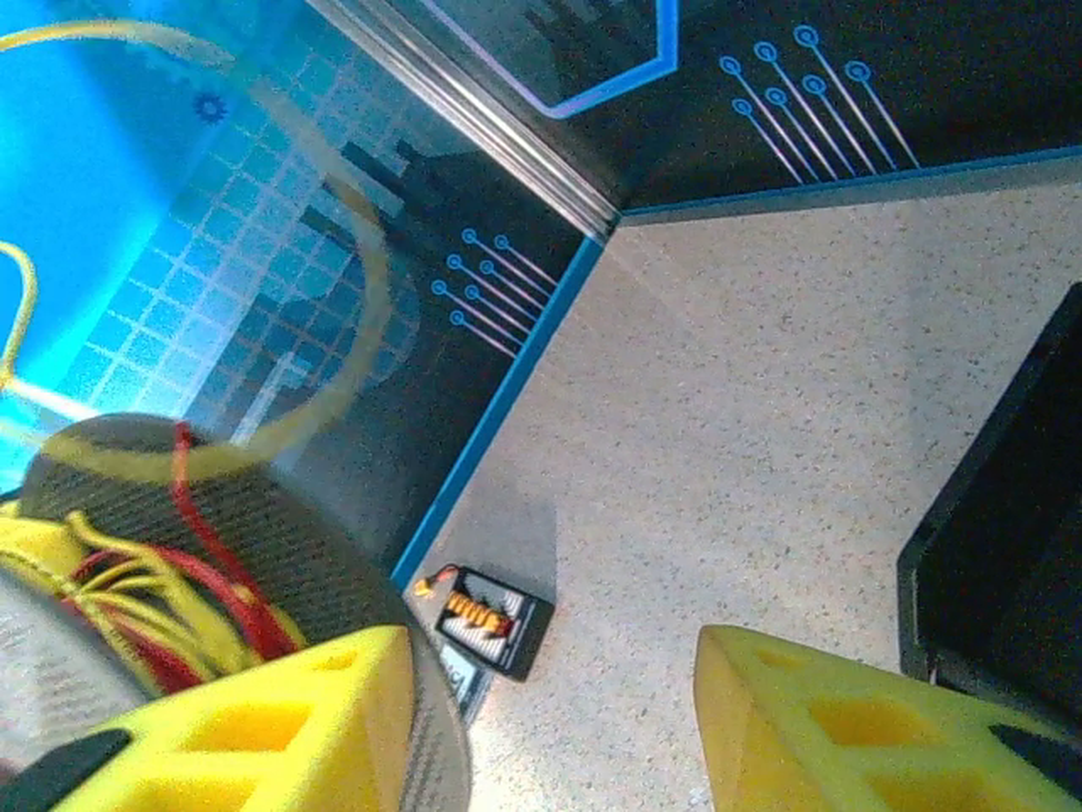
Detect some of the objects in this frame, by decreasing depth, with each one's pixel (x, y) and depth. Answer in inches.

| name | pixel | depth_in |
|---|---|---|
| black battery pack | [511, 652] | 21.1 |
| black plastic bin | [989, 579] | 11.5 |

